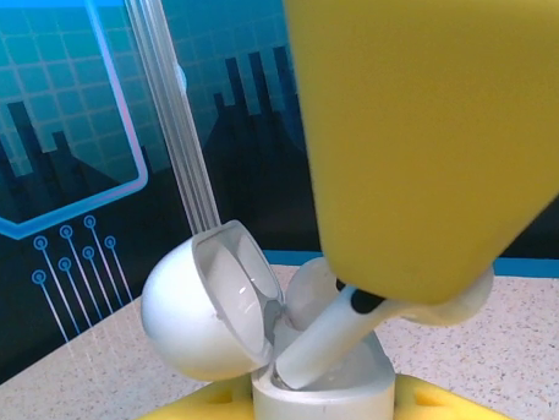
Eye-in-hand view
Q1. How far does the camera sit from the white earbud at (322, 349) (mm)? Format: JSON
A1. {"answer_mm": 62}

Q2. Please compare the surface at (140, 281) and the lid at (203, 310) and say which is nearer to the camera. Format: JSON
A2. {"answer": "lid at (203, 310)"}

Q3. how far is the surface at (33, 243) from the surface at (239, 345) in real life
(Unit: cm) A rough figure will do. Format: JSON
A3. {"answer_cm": 63}

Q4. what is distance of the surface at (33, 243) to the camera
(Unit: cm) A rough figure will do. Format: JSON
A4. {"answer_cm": 62}

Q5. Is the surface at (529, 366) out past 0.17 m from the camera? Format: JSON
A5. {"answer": true}

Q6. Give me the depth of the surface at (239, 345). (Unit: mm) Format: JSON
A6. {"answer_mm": 62}

